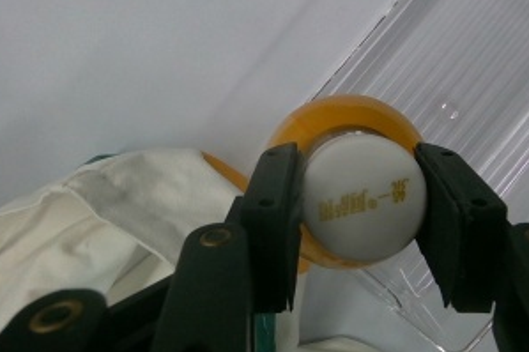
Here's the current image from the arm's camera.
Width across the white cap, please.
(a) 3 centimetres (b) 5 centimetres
(a)

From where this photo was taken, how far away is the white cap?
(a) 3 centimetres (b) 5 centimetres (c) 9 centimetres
(c)

